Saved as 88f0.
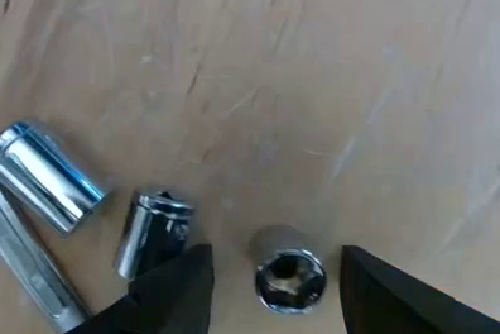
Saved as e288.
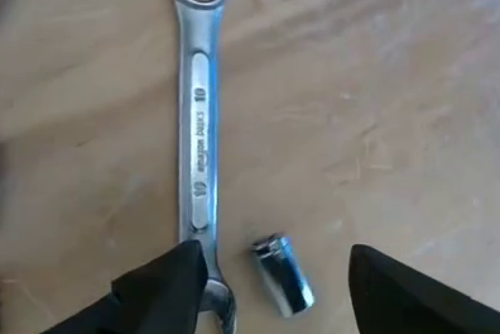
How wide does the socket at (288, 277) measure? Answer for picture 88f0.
1.7 centimeters
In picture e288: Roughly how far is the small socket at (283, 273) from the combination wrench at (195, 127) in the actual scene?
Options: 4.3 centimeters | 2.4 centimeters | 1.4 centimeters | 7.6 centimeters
4.3 centimeters
